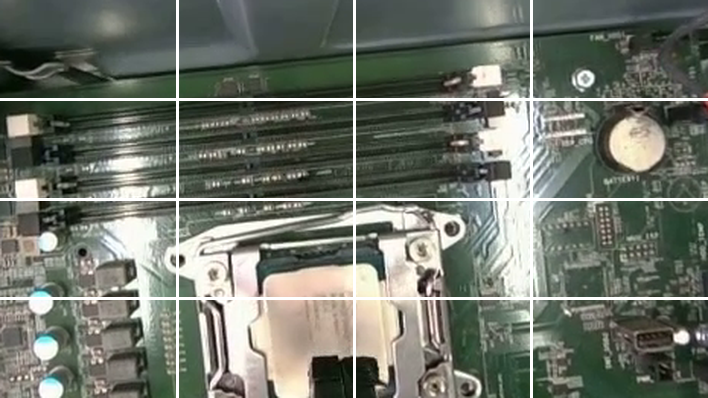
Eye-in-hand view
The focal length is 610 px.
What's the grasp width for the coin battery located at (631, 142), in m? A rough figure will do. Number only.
0.02
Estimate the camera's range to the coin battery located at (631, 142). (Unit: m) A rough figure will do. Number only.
0.21
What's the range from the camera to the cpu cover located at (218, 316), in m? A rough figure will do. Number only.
0.20
